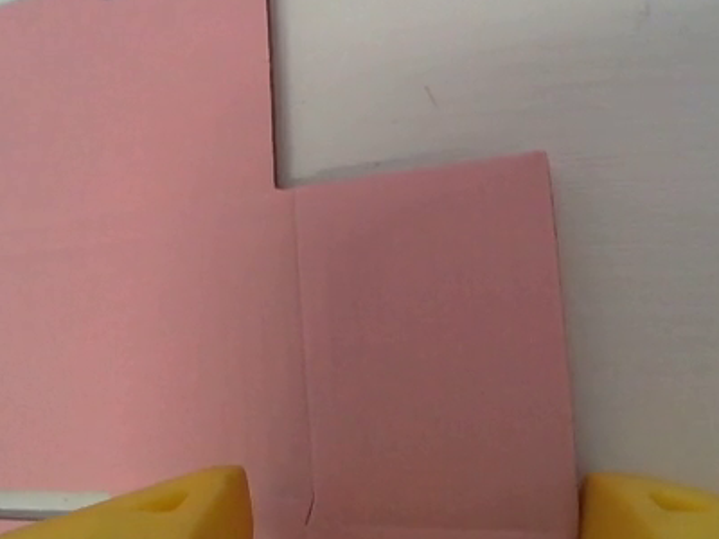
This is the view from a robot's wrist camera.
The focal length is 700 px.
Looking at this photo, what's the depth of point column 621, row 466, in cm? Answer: 9.1 centimeters
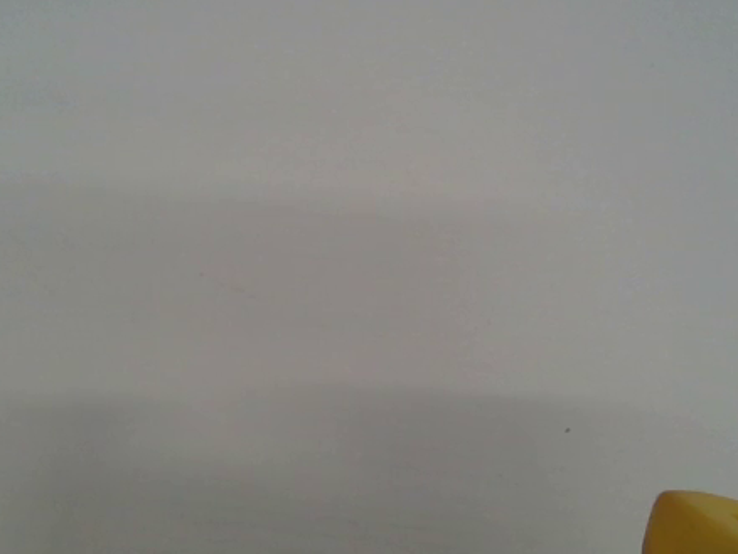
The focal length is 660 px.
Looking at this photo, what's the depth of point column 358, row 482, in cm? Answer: 16.4 centimeters
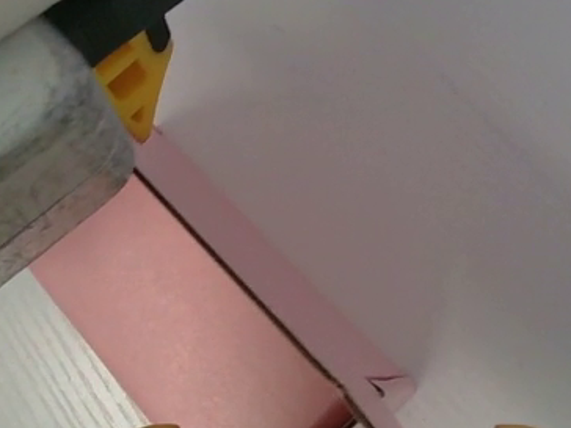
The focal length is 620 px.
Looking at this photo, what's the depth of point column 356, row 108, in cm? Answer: 24.5 centimeters
